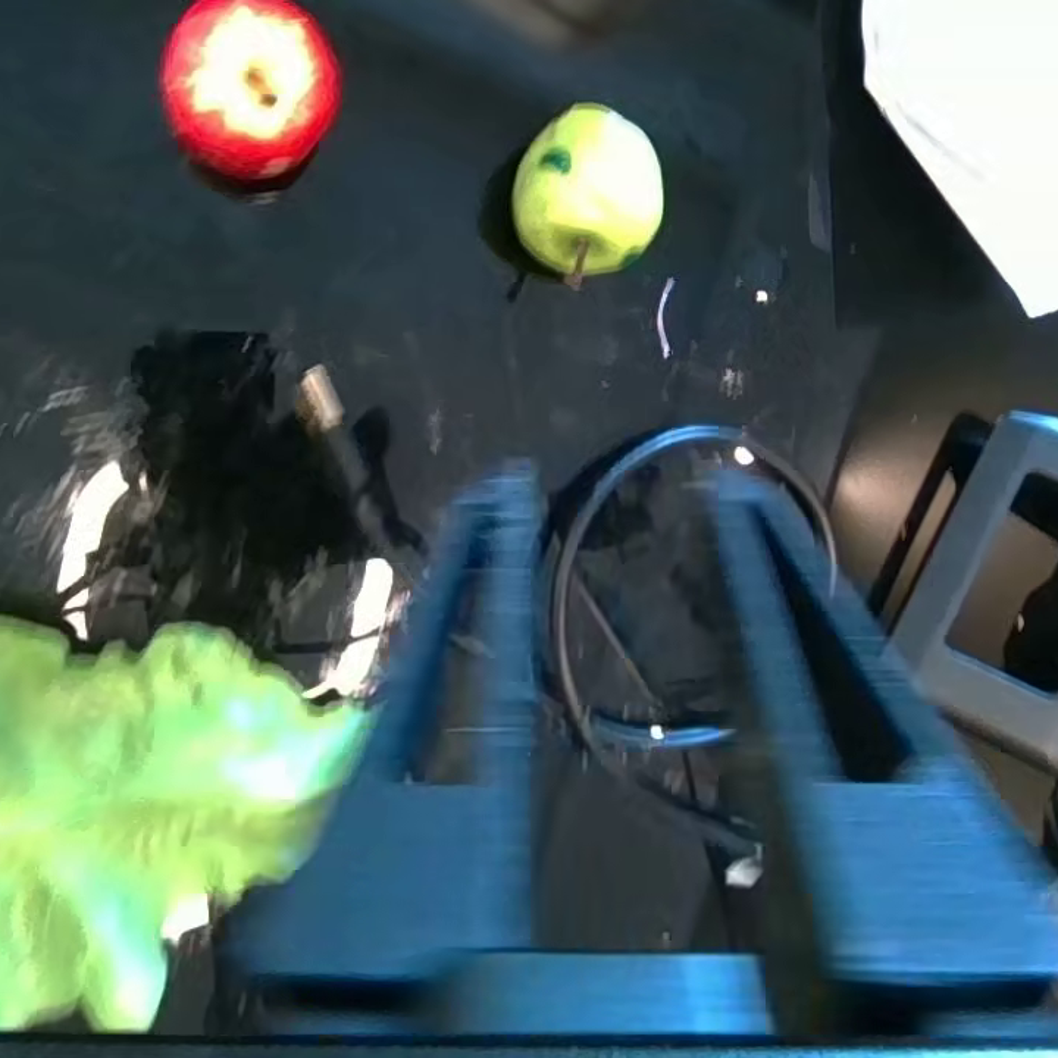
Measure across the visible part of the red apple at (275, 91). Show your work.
Real size ~ 3.5 cm
Opposite edges: (163, 91), (338, 91)
Size in the image = 338 - 163 = 175 px
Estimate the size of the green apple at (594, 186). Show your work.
Real size ~ 3.7 cm
Opposite edges: (541, 262), (637, 127)
Size in the image = sqrt((637 - 541)**2 + (262 - 127)**2) = 166 px
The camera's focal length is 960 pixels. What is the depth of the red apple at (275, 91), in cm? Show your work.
Depth = focal length * real size / size in the image = 960 * 3.5 / 175 = 19.2 cm
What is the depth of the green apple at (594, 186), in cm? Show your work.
Depth = focal length * real size / size in the image = 960 * 3.7 / 166 = 21.4 cm
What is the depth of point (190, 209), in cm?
21.7
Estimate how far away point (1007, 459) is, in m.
0.258
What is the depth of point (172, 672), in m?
0.225
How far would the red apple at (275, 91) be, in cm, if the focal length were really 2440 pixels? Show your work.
Depth = focal length * real size / size in the image = 2440 * 3.5 / 175 = 48.8 cm
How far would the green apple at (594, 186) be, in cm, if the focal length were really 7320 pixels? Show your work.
Depth = focal length * real size / size in the image = 7320 * 3.7 / 166 = 163.2 cm
